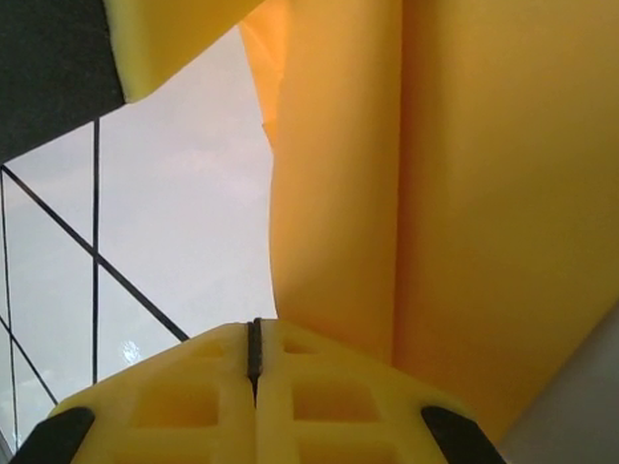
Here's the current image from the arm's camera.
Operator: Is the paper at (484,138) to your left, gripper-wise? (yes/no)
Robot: no
